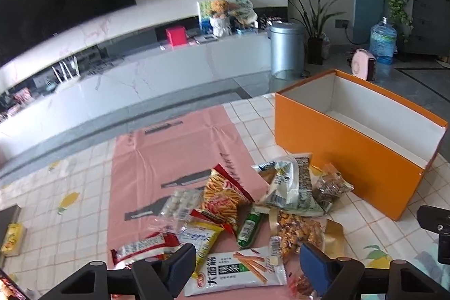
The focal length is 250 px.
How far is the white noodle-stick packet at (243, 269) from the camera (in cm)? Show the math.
Real size ≈ 11.4 cm
Edges: (198, 275), (282, 264)
Size in the image = √((282 − 198)² + (275 − 264)²) = 85 px
Distance = focal length × real size ÷ size in the image = 250 × 11.4 ÷ 85 = 33.5 cm
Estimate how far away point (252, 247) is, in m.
0.358
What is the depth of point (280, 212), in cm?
37.1
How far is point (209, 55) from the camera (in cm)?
158.7
